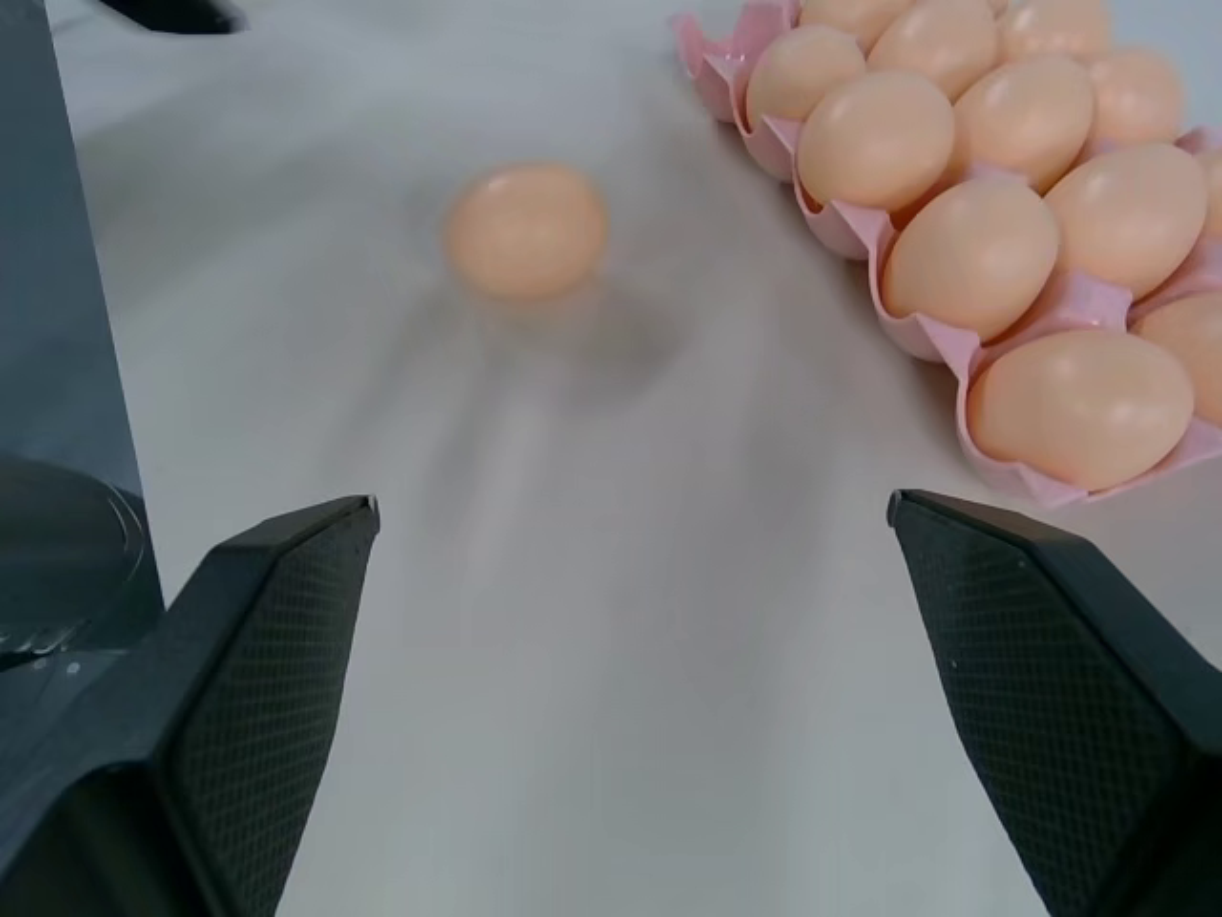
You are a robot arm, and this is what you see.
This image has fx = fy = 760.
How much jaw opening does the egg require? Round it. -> Somewhere near 5 cm.
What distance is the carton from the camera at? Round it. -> Roughly 20 cm.
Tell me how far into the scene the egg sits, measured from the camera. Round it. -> I'd say 22 cm.
